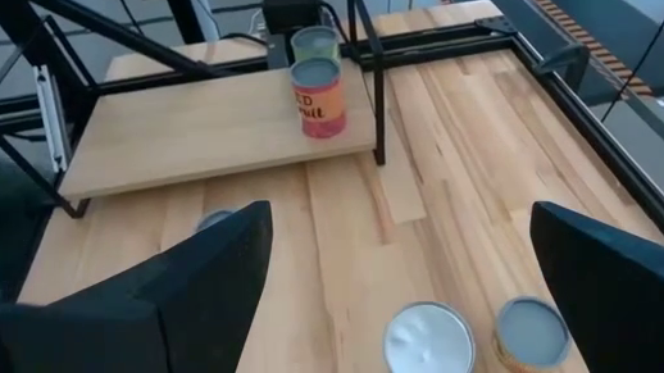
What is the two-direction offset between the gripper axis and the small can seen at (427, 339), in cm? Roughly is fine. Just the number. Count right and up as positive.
+3, -19

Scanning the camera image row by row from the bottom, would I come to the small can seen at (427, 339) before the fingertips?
yes

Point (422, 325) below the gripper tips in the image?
yes

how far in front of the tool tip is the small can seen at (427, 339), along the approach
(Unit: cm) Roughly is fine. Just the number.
15

